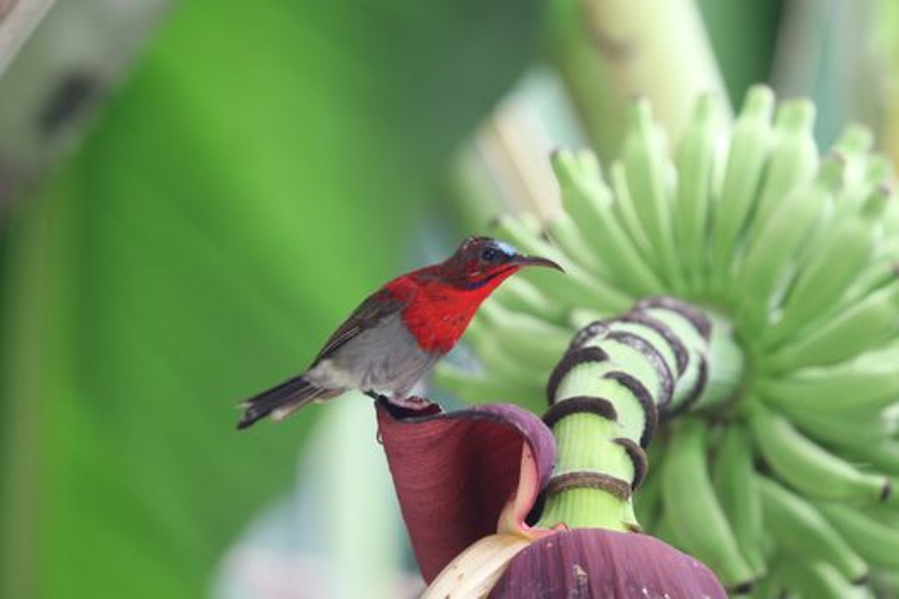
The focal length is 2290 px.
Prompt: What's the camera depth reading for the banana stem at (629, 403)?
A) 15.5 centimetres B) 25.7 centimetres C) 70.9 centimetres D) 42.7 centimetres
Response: C

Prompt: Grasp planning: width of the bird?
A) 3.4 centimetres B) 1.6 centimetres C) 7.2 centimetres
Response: A

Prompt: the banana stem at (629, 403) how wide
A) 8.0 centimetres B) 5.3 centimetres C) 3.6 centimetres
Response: C

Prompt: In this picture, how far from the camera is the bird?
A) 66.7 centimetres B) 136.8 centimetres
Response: A

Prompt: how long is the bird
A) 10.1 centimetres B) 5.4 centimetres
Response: A

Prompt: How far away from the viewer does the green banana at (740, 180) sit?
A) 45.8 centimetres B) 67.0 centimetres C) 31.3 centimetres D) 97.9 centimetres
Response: D

